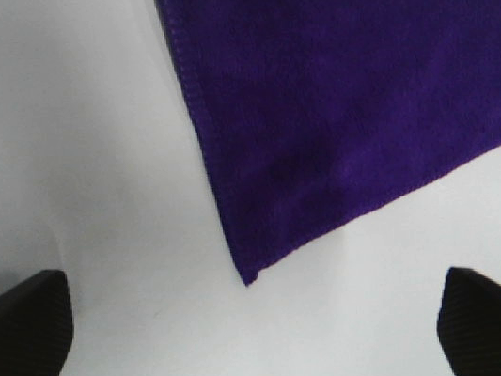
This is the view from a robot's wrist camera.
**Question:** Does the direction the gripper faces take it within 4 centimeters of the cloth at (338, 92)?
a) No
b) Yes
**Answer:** a

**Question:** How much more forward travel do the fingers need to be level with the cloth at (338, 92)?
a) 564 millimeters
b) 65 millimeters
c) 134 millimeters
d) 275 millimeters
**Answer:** b

